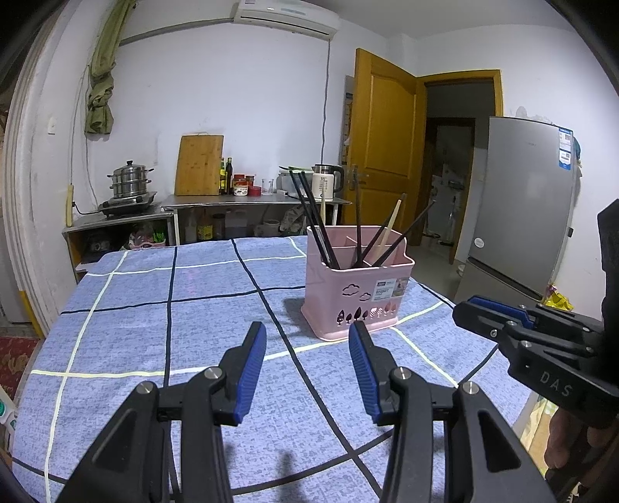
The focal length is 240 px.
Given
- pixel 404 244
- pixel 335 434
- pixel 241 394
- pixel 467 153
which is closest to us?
pixel 241 394

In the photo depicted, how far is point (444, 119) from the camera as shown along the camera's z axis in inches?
94.54

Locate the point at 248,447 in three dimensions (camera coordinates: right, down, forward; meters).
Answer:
(-0.052, 0.166, 0.166)

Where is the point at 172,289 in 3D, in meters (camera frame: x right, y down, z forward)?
(-0.249, 0.044, 0.395)

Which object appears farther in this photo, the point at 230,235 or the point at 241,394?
the point at 230,235

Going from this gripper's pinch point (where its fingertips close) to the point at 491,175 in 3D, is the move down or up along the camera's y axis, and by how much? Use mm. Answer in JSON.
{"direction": "up", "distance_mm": 469}

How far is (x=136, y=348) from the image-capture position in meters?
0.248

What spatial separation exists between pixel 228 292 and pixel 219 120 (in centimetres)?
151.4

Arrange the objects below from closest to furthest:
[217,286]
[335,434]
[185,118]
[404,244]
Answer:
[335,434]
[404,244]
[217,286]
[185,118]

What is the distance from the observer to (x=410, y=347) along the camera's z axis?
31.1 cm

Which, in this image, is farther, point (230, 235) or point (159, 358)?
point (230, 235)

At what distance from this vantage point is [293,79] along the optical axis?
1424 millimetres

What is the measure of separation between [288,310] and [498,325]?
309 mm

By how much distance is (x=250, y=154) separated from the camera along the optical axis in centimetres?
156.1

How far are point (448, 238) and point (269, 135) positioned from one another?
331.5 cm

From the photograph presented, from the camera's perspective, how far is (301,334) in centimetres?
32.8

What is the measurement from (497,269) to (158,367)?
1279 millimetres

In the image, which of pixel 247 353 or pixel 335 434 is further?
pixel 335 434

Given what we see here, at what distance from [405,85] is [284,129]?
1.096 meters

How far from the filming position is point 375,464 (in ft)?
0.499

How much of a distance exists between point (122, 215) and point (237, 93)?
1136 millimetres

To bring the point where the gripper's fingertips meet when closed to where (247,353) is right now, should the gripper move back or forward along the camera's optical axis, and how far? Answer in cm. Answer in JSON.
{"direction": "back", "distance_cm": 4.1}

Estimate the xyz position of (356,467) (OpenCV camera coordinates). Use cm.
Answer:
(4.5, 17.9, 15.1)

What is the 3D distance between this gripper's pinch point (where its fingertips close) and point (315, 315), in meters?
0.217

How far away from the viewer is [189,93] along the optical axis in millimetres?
1188

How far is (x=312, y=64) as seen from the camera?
4.621ft

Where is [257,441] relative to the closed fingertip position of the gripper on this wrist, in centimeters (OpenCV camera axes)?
(-4.5, 12.8, 4.3)
